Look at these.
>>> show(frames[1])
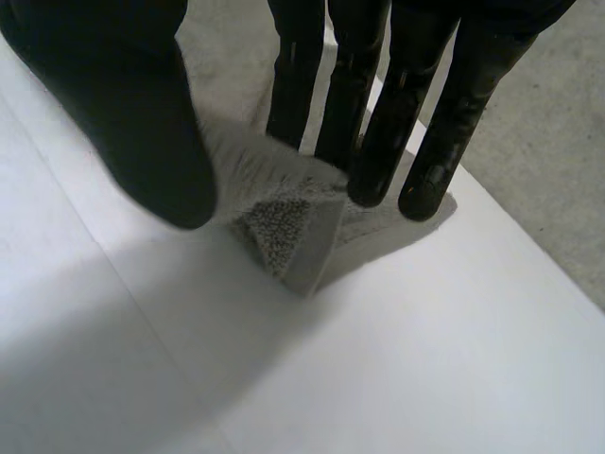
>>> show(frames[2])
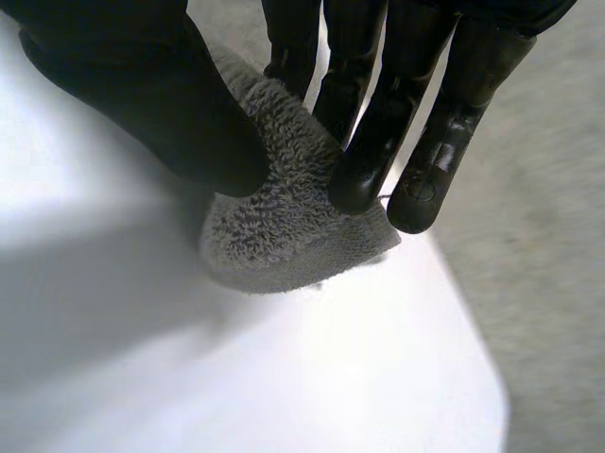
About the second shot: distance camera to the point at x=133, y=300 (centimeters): 21.3
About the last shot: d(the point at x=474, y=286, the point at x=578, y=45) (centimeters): 37.0
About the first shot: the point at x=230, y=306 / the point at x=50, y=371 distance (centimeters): 8.1
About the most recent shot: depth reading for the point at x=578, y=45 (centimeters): 48.7
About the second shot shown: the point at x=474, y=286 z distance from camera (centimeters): 61.0
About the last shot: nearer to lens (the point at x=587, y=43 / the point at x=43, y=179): point at x=43, y=179
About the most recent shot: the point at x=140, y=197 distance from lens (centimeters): 23.5
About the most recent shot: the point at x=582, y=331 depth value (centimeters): 53.7
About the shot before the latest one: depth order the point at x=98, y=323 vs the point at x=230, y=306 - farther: point at x=230, y=306
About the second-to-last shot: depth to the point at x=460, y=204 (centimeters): 45.6
